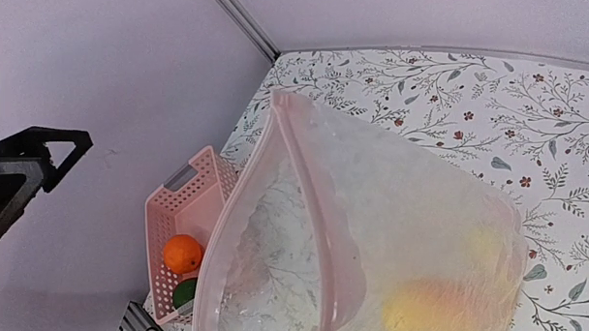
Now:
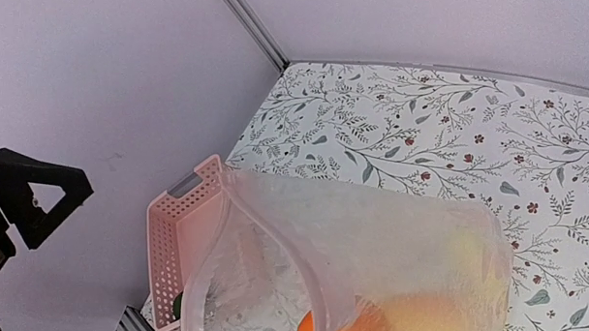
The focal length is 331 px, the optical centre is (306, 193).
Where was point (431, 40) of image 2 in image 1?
[417, 21]
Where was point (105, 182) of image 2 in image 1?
[101, 181]
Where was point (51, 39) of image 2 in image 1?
[43, 42]
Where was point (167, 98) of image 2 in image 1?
[159, 93]
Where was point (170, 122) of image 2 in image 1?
[164, 117]
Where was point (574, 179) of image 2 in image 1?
[567, 151]
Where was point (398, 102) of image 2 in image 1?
[387, 84]
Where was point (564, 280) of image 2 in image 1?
[560, 254]
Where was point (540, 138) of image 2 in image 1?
[530, 112]
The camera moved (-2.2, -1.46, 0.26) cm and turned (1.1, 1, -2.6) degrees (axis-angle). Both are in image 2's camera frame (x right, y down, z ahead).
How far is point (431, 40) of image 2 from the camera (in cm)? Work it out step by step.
In image 1: (417, 21)
Lens distortion: too large to triangulate
Depth by eye ≈ 54.1 cm
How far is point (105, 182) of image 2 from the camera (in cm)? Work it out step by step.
In image 1: (101, 181)
Lens distortion: too large to triangulate
Depth by eye ≈ 57.5 cm
